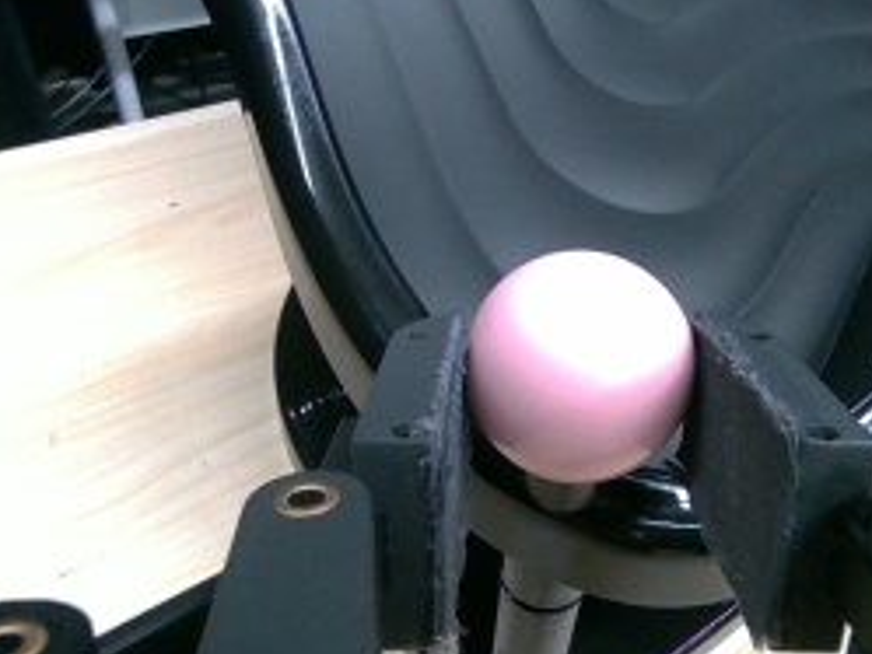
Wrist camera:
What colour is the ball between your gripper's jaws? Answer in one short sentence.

The ball is pink.

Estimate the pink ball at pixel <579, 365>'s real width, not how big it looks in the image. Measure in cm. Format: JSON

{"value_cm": 2.6}

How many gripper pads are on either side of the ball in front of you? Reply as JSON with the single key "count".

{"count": 2}

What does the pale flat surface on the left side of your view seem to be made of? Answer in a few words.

Light-coloured wood

